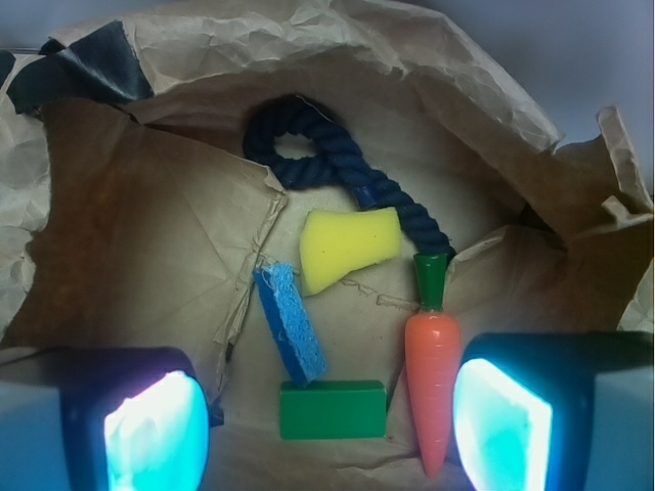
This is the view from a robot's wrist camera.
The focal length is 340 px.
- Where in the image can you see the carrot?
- (432, 385)
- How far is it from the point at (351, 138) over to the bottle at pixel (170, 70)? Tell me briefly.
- I'd need a view that shows the bottle, and this one doesn't.
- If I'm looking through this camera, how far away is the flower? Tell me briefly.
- There isn't a flower in this view.
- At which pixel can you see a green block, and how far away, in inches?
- (334, 410), 7.4in
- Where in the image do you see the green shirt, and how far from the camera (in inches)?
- There isn't a green shirt in this view.
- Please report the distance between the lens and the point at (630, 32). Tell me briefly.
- Seen from the camera, the point at (630, 32) lies at a depth of 8.3in.
